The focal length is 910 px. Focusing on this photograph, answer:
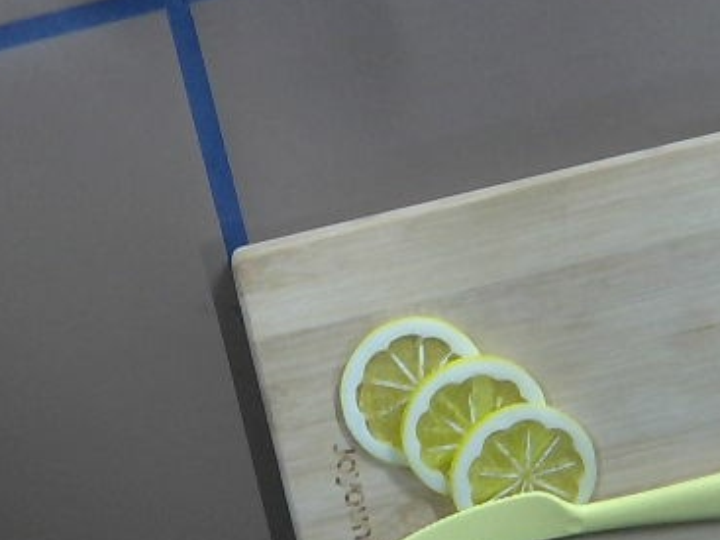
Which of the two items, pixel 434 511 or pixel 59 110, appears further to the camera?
pixel 434 511

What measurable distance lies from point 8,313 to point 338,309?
0.445ft

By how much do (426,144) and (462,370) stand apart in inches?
3.63

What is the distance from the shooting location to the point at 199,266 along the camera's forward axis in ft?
1.221

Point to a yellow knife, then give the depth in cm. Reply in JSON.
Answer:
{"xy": [599, 515], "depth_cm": 38.9}

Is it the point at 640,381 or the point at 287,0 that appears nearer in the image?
the point at 287,0

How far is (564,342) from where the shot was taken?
383 millimetres

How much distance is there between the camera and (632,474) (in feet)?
1.290

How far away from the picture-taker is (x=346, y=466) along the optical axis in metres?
0.379

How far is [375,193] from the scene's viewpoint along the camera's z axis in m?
0.377

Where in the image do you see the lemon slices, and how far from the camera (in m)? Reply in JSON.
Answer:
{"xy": [465, 421], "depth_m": 0.377}

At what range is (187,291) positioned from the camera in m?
0.373

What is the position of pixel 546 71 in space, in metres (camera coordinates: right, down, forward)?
(0.076, -0.081, 0.378)

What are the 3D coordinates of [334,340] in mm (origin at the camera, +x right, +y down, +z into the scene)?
(-11, 28, 372)

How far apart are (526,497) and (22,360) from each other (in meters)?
0.213

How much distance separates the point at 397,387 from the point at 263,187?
0.097 metres

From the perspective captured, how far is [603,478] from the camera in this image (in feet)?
1.285

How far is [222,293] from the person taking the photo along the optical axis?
0.374 meters
